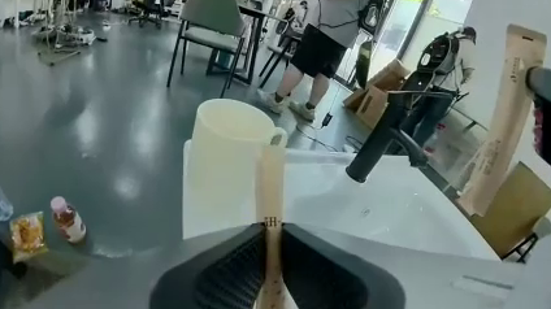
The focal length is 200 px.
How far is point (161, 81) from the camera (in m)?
1.50
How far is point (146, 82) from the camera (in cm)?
138.5
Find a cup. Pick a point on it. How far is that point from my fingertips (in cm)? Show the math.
Where the fingertips would meet: at (284, 216), depth ≈ 11.0 cm
Cup: at (228, 155), depth ≈ 18.0 cm
Forward = object depth - fingertip depth = 18.0 - 11.0 = 7.0 cm
Right of the fingertips ≈ -4.8 cm
Down from the fingertips ≈ -2.7 cm
Total distance = √(forward² + right² + down²) = √(7.0² + (-4.8)² + (-2.7)²) = 8.9 cm
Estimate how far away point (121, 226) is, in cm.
53.3
